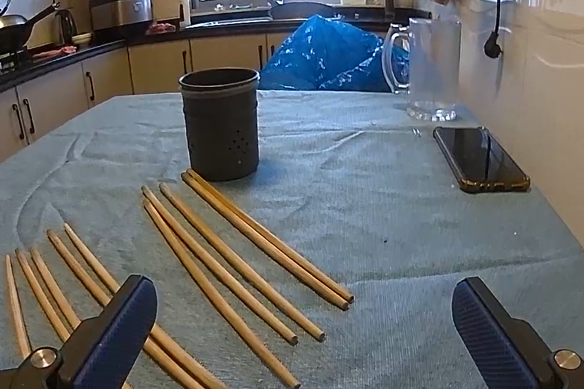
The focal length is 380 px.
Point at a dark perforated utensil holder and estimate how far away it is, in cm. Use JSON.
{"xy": [217, 98], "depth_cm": 33.2}
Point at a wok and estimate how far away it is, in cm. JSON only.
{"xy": [3, 34], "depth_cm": 101.9}
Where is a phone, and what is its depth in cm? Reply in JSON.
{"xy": [482, 166], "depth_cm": 36.9}
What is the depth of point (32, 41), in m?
1.487
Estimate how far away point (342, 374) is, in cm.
17.2
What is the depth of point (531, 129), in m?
0.560
